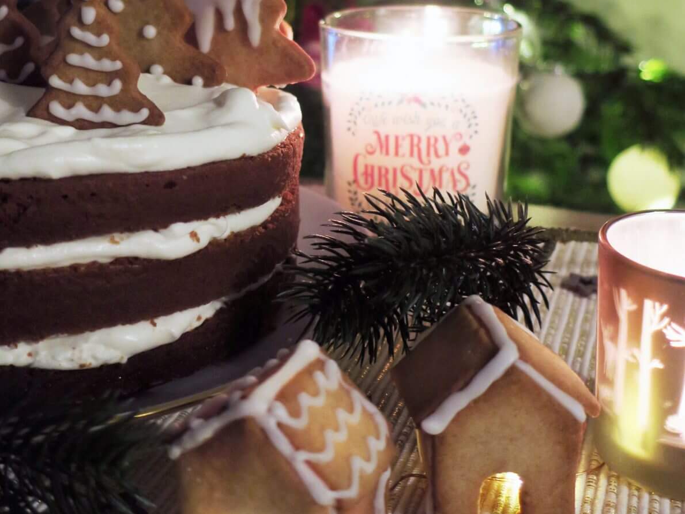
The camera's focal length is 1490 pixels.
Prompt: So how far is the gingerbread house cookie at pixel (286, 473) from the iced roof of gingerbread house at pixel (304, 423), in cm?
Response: 1.6 cm

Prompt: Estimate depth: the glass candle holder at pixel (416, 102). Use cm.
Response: 59.3 cm

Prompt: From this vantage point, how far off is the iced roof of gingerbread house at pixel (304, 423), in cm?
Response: 41.5 cm

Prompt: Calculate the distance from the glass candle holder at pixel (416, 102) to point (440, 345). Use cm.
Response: 15.9 cm

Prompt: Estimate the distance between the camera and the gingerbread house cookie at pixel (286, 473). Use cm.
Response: 40.5 cm

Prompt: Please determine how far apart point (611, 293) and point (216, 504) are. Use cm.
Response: 13.9 cm

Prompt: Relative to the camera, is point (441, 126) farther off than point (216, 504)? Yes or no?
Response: Yes

